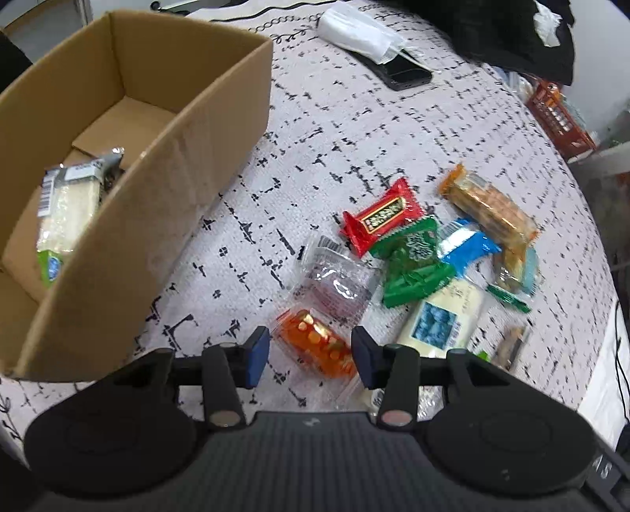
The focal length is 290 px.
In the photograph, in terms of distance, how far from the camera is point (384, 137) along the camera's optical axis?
9.27 inches

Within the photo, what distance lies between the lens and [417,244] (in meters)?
0.18

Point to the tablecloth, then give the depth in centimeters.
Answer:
(315, 130), 22.1 centimeters

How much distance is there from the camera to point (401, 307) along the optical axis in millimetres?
195

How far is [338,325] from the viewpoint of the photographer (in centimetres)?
17.3

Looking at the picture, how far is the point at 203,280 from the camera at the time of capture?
6.82 inches

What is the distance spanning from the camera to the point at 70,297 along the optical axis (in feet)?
0.24

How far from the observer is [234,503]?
0.04 m

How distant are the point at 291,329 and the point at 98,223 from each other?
0.11 meters

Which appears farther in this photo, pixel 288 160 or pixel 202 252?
pixel 288 160

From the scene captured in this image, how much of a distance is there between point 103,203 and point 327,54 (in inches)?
11.18

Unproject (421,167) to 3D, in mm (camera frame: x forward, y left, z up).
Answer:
(235, -97, 83)

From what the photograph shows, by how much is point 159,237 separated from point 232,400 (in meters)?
0.09

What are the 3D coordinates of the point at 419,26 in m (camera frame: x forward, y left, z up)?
(0.322, -0.169, 0.368)

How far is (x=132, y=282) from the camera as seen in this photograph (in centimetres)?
11.6

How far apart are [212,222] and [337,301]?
96 millimetres

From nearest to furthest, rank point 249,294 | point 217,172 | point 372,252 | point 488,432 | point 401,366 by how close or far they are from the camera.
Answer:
point 488,432
point 401,366
point 217,172
point 249,294
point 372,252

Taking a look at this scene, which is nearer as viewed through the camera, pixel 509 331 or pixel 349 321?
pixel 349 321
